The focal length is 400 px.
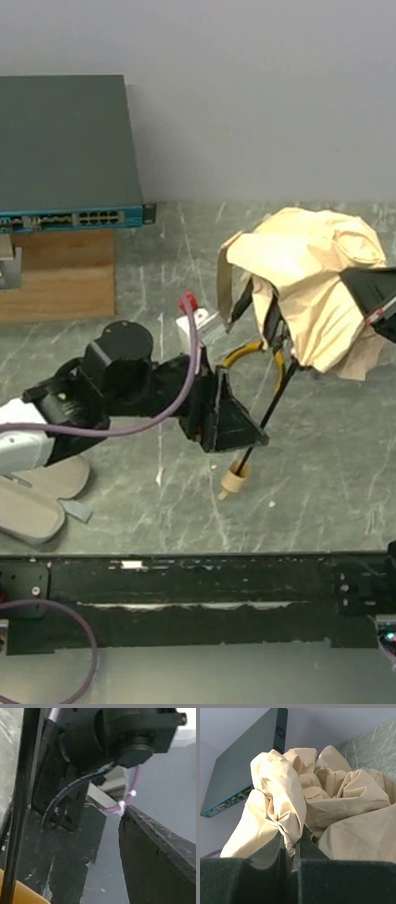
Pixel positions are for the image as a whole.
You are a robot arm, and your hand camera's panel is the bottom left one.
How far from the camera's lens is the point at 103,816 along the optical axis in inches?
20.02

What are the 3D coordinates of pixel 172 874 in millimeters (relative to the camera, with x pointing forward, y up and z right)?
(96, -15, 16)

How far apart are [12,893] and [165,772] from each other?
48.2 cm

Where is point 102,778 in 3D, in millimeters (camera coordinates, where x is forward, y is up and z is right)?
(515, 36, 4)

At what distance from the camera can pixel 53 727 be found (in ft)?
1.551

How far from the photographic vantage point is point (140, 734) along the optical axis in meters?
0.379

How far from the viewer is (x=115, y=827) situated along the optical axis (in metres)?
0.521

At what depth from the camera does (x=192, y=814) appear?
0.670m

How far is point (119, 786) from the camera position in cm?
53.7

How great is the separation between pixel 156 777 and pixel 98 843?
6.99 inches

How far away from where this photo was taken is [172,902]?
97 millimetres

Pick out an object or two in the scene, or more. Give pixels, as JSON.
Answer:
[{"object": "shaft", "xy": [33, 725]}]

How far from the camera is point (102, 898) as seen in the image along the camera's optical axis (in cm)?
47.6
